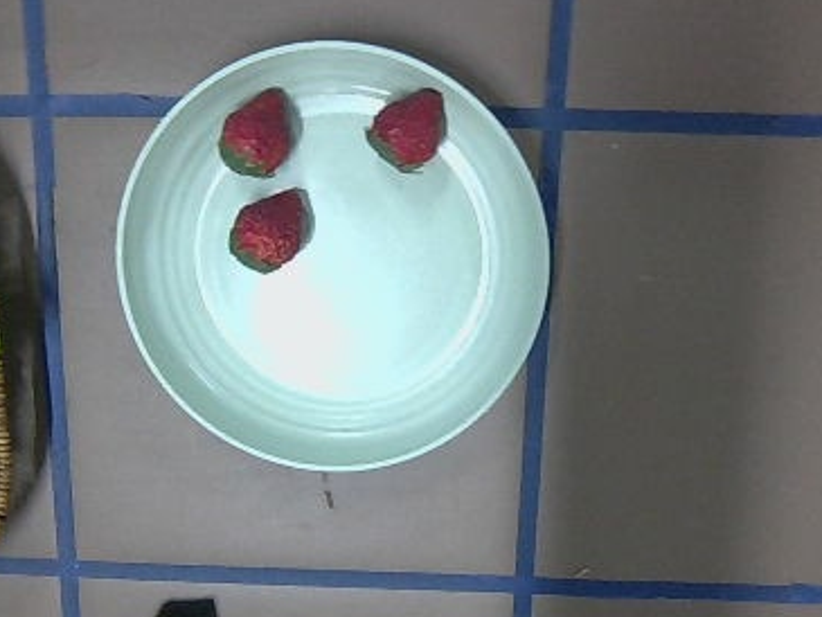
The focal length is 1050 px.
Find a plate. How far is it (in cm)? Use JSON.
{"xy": [377, 343], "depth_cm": 50.0}
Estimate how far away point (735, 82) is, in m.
0.472
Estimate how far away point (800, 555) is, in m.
0.530
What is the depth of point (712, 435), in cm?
51.5
